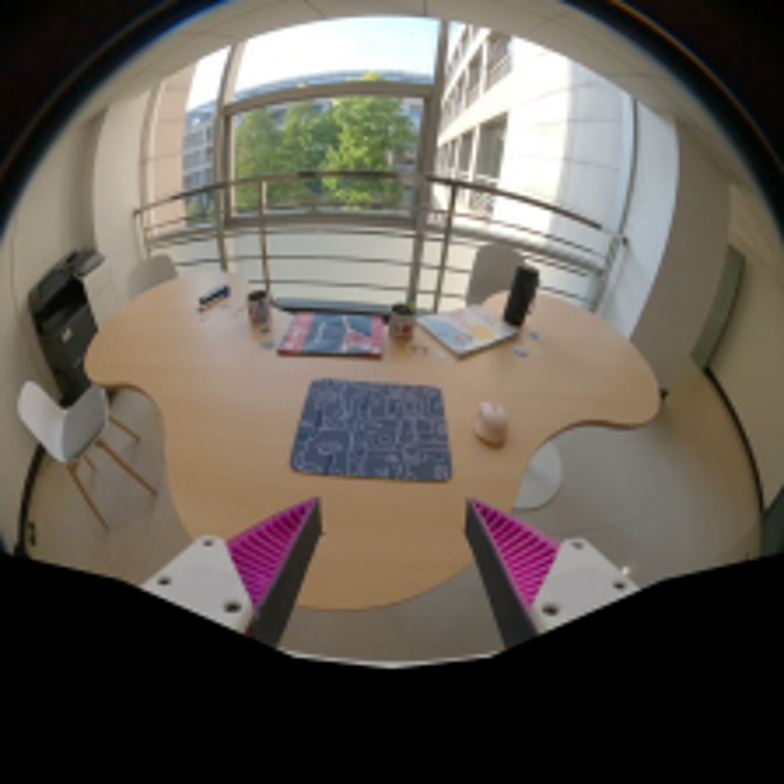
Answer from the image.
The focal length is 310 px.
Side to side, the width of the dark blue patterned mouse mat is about thirty centimetres.
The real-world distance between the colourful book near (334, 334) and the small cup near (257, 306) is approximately twenty-six centimetres.
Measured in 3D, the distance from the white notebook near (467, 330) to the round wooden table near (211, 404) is seventy-five centimetres.
